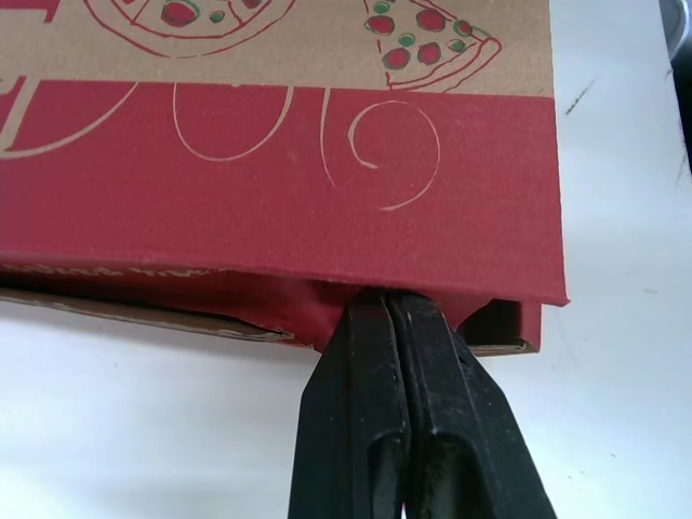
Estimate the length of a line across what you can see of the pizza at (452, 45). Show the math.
Physical size ≈ 3.1 cm
Edge pixels: (377, 45), (501, 45)
Apparent size = 501 - 377 = 124 px
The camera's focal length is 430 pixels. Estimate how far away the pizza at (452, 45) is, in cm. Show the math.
Distance = focal length * physical size / apparent size = 430 * 3.1 / 124 = 10.8 cm
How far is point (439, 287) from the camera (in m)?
0.082
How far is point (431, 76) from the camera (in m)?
0.103
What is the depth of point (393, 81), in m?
0.103
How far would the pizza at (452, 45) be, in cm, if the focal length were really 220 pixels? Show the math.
Distance = focal length * physical size / apparent size = 220 * 3.1 / 124 = 5.5 cm
